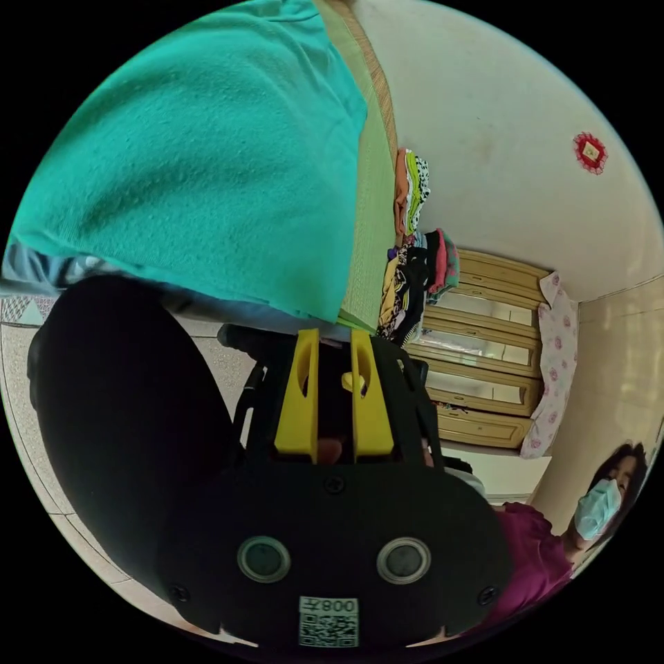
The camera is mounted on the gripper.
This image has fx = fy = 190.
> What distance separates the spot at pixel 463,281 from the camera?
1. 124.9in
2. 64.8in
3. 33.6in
2
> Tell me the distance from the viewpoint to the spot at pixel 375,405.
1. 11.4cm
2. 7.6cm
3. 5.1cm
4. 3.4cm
2
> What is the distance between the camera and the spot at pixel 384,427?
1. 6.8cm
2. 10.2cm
1
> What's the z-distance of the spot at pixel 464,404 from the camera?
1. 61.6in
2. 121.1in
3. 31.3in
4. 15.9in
1
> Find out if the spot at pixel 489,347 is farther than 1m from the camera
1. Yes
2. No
1
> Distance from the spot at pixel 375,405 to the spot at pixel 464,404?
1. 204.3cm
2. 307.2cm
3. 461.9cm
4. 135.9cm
1
